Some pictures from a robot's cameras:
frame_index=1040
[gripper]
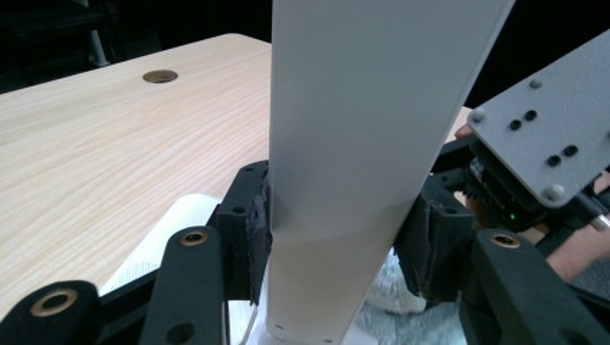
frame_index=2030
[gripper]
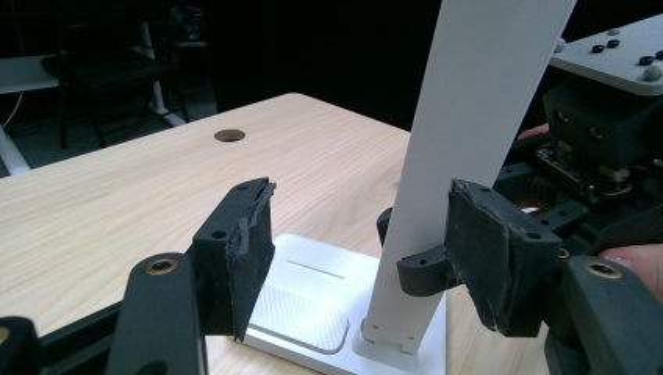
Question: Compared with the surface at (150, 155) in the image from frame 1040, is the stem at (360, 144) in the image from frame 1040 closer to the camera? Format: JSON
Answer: {"answer": true}

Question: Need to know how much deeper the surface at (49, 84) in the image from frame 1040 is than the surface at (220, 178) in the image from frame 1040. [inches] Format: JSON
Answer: {"answer_in": 4.2}

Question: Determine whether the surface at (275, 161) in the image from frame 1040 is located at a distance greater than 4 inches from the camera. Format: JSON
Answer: {"answer": false}

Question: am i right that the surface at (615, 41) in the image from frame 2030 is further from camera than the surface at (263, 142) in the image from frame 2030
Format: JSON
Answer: {"answer": false}

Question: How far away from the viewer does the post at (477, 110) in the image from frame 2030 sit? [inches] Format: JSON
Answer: {"answer_in": 5.4}

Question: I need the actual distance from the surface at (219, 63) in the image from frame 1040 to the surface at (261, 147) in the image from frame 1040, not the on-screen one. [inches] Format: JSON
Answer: {"answer_in": 9.7}

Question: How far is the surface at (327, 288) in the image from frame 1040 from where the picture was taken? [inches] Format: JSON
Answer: {"answer_in": 4.6}

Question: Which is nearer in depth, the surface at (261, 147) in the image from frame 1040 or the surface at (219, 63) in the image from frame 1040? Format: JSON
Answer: {"answer": "surface at (261, 147) in the image from frame 1040"}

